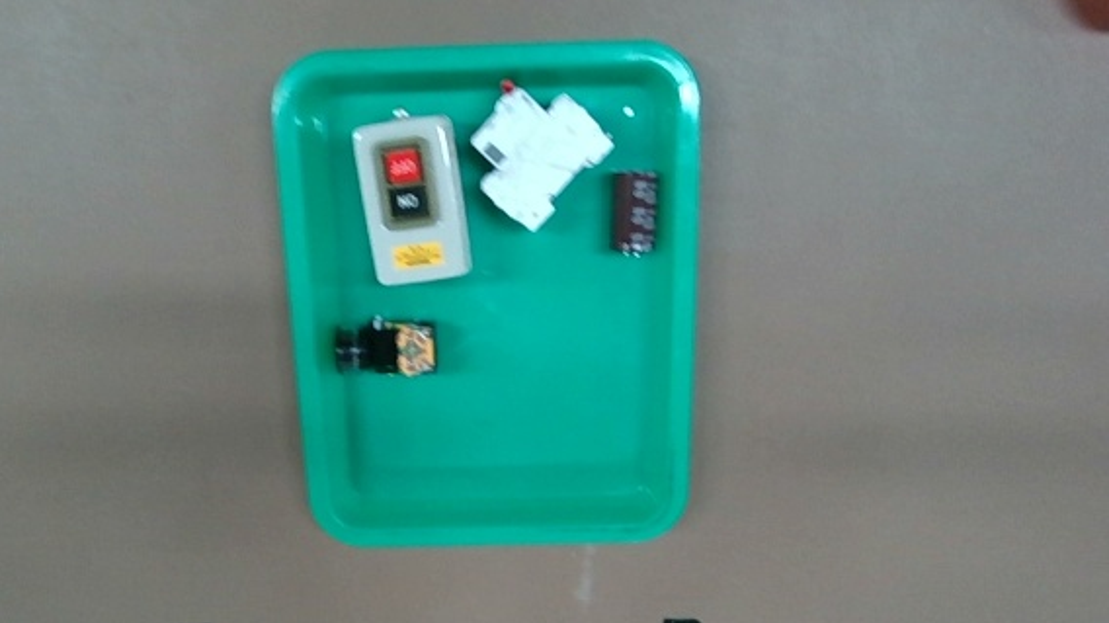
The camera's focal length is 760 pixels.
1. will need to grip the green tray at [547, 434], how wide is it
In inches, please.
~10.3 in
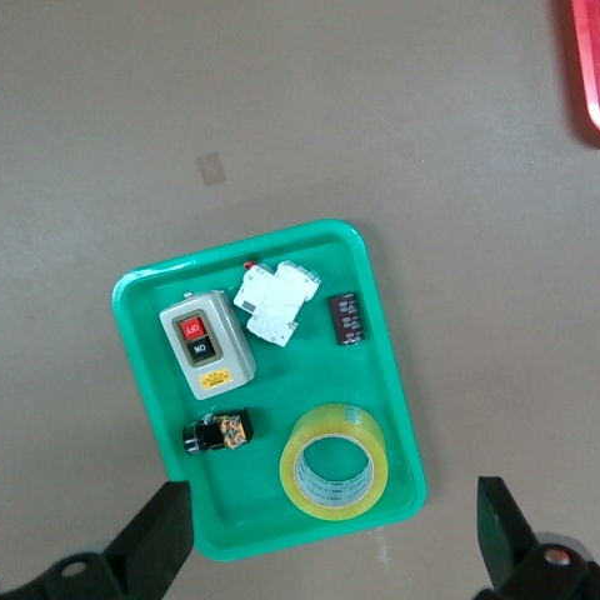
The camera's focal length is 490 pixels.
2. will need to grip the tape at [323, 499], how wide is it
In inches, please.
~4.3 in
